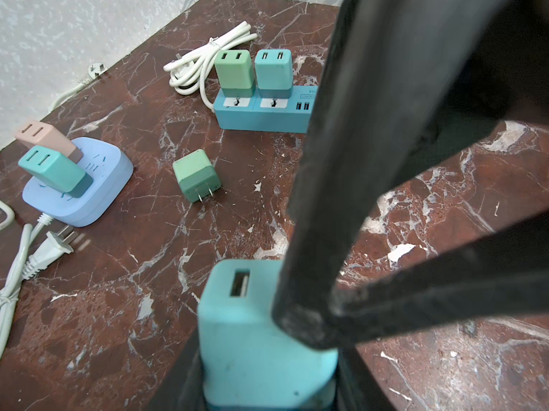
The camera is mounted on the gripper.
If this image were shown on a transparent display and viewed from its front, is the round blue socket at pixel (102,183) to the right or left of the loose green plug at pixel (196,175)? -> left
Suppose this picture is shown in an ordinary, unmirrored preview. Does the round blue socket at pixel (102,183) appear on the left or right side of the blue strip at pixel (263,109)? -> left
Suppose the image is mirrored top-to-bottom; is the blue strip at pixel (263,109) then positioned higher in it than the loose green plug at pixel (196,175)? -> no
